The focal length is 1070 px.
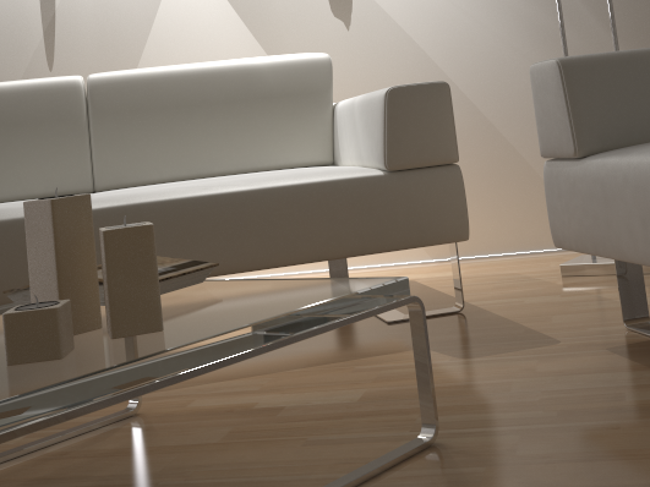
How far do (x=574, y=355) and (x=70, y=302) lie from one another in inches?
44.4

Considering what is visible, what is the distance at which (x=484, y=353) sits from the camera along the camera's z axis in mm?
2278

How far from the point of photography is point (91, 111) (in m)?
3.07

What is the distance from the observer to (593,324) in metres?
2.42

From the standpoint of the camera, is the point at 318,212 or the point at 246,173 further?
the point at 246,173

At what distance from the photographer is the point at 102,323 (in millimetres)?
1564

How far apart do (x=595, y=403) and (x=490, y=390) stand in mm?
218

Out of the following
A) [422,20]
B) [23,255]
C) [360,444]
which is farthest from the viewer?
[422,20]

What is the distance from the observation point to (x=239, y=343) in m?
1.38

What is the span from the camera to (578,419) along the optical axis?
173cm

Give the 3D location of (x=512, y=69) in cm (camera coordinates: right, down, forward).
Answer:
(65, -60, 368)

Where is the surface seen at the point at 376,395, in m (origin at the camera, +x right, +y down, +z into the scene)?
(0.09, 0.27, 2.04)

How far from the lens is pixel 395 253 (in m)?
3.86

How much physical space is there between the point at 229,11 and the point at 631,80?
6.92ft

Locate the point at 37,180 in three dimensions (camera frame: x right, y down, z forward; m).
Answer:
(-0.80, -0.18, 3.01)

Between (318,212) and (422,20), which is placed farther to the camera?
(422,20)

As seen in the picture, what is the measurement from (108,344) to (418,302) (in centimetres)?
50

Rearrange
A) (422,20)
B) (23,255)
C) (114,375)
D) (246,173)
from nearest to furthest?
(114,375) → (23,255) → (246,173) → (422,20)

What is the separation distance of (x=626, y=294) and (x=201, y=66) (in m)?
1.44

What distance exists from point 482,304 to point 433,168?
0.44 metres

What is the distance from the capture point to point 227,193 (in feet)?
8.26

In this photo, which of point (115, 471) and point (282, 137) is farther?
point (282, 137)

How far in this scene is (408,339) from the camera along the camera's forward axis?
2.52 meters
